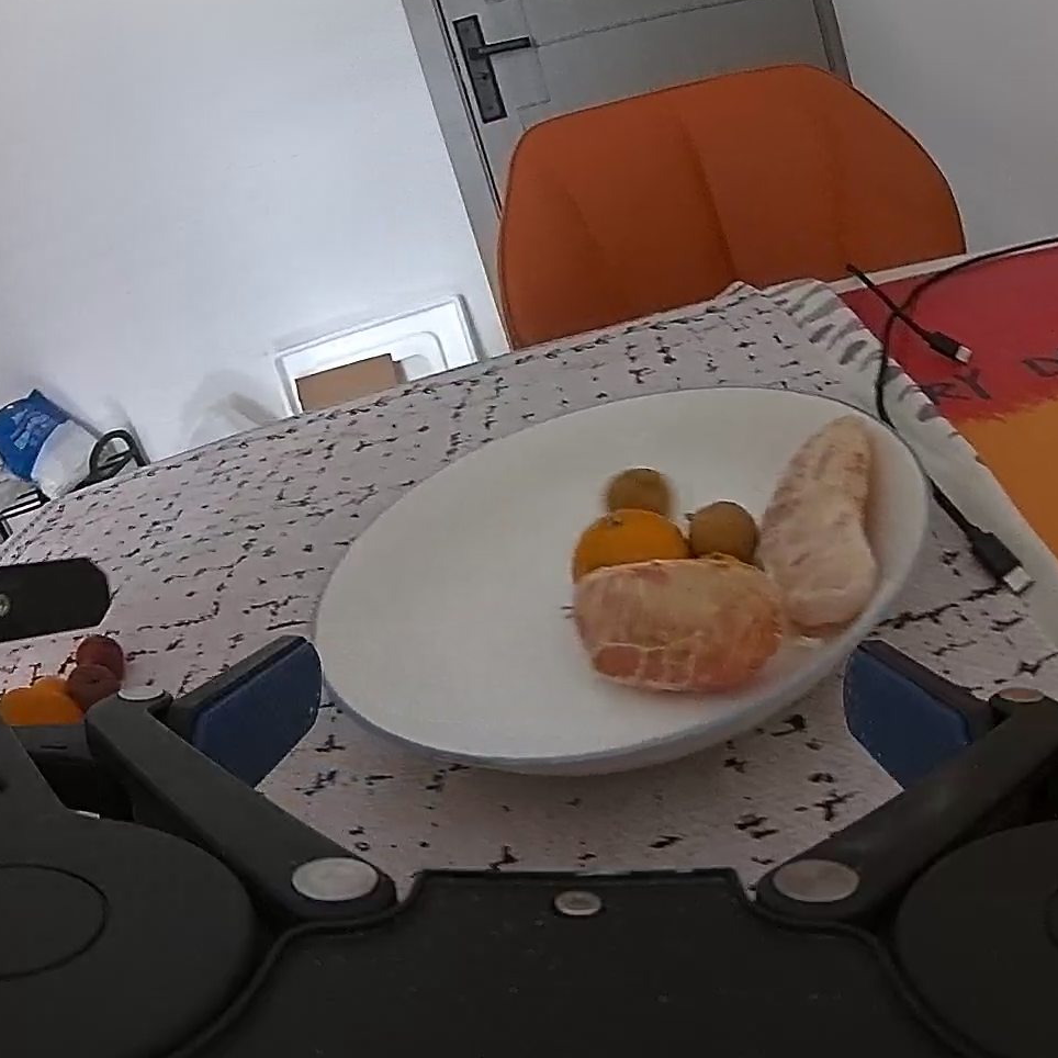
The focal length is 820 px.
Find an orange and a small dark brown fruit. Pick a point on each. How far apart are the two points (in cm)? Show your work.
Orange: pixel (630, 538), depth: about 26.5 cm
Small dark brown fruit: pixel (721, 528), depth: about 27.1 cm
Difference in the image plane: about 3.1 cm
Depth difference = 27.1 - 26.5 = 0.6 cm
Total distance = sqrt(difference in the image plane^2 + depth difference^2) = sqrt(3.1^2 + 0.6^2) = 3.2 cm
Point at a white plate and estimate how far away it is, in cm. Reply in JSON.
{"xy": [447, 642], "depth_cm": 28.2}
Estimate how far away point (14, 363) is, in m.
1.830
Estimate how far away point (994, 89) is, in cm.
103.7
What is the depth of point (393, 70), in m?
1.604
